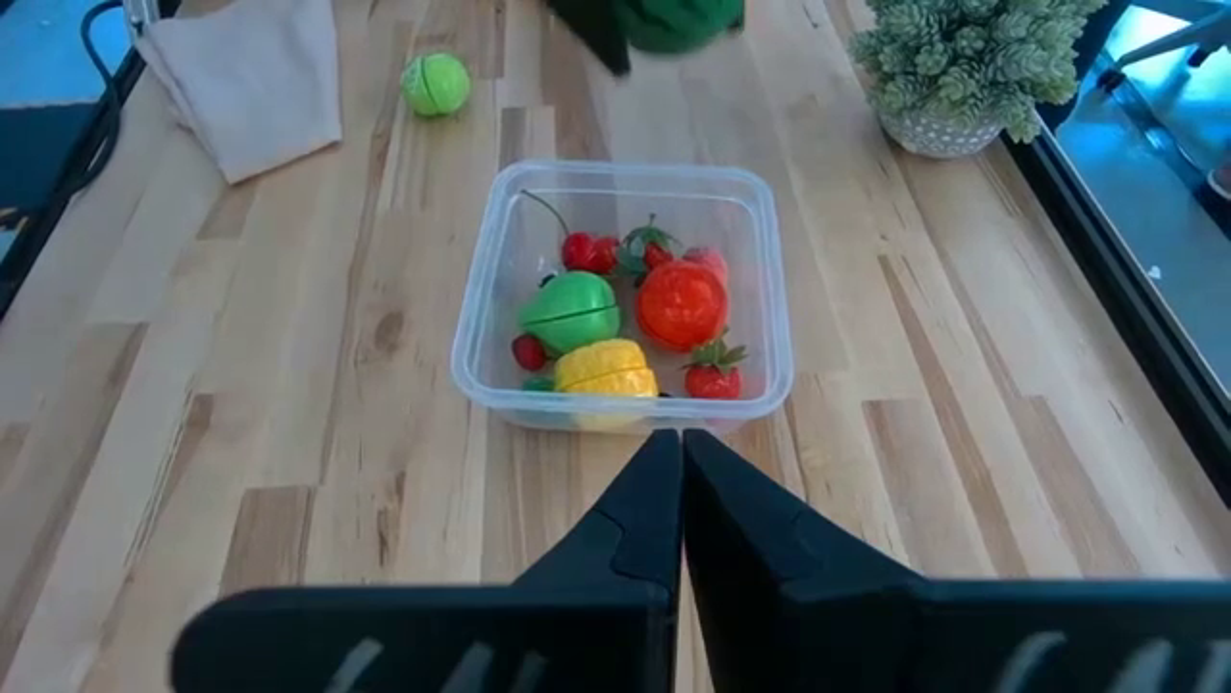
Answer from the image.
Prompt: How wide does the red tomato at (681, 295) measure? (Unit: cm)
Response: Roughly 5.3 centimetres.

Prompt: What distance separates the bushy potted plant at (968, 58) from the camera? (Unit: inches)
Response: Roughly 15.9 inches.

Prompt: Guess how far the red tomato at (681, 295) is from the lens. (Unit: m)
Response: Roughly 0.364 metres.

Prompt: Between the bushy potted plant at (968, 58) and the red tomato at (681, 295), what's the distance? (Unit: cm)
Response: Roughly 25.0 centimetres.

